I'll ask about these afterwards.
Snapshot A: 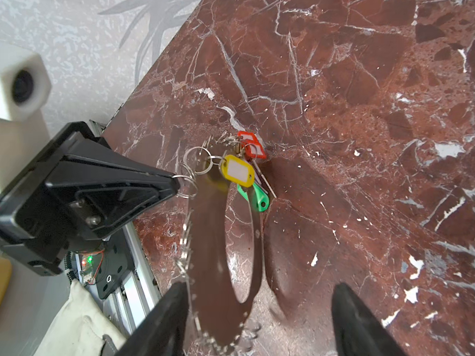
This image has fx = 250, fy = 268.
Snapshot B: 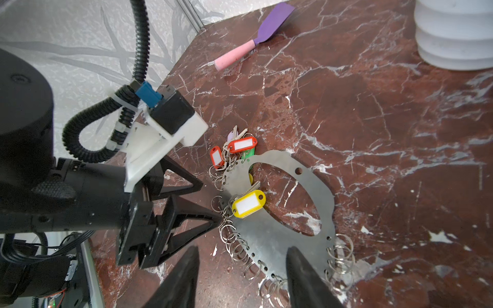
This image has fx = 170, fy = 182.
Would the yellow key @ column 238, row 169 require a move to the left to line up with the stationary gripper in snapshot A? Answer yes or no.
No.

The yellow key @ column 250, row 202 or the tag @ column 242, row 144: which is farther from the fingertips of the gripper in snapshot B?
The tag.

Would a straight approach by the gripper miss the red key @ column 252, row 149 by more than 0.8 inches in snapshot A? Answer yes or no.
Yes.

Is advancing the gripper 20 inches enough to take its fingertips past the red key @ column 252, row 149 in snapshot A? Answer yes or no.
Yes.

